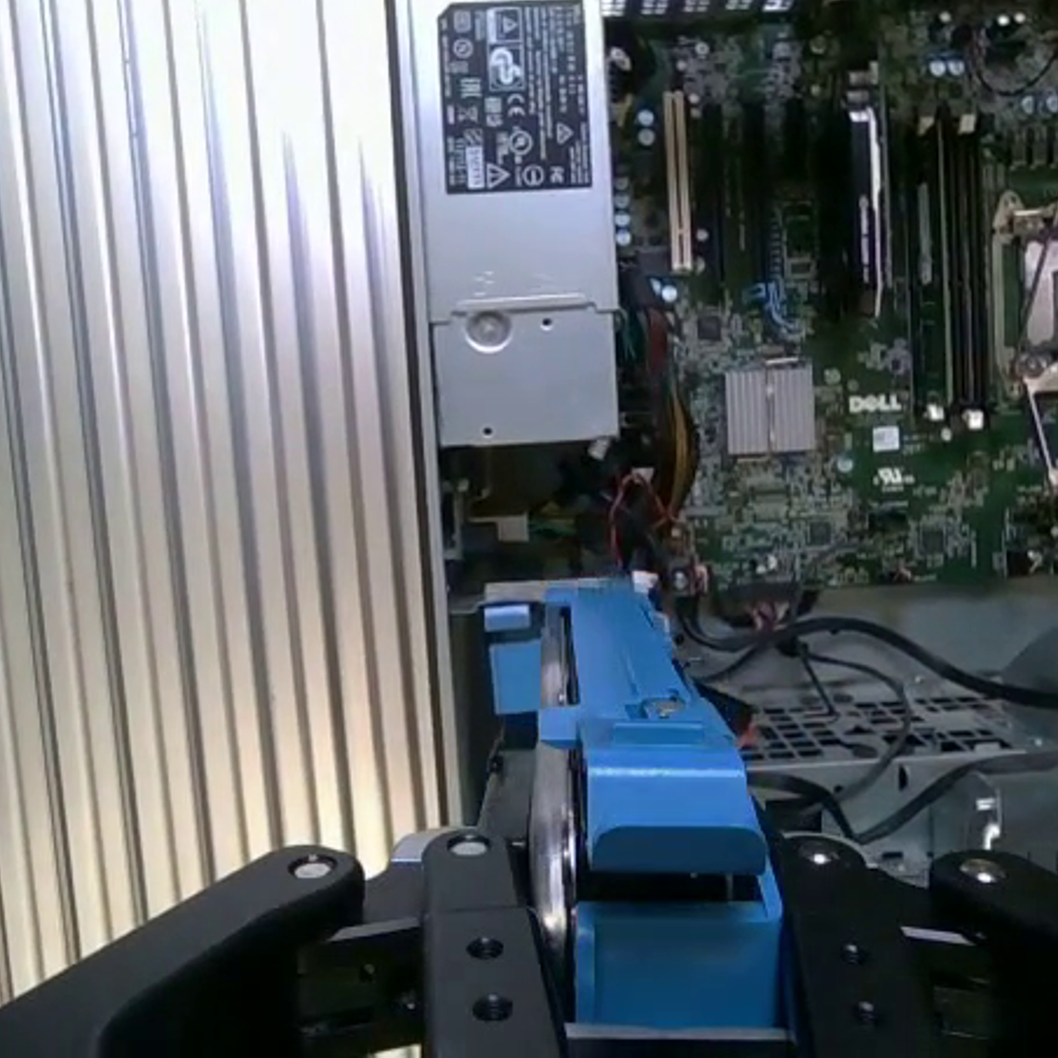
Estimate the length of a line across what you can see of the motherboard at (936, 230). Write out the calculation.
True span: about 28.9 cm
Opposite edges: (927, 4), (950, 581)
Apparent span = sqrt((950 - 927)^2 + (581 - 4)^2) = 577 px
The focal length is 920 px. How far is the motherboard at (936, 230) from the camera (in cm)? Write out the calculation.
Depth = focal length * true span / apparent span = 920 * 28.9 / 577 = 46.1 cm
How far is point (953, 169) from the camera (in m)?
0.452
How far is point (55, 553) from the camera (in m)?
0.491
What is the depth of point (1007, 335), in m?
0.461
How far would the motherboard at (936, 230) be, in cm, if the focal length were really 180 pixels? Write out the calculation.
Depth = focal length * true span / apparent span = 180 * 28.9 / 577 = 9.0 cm
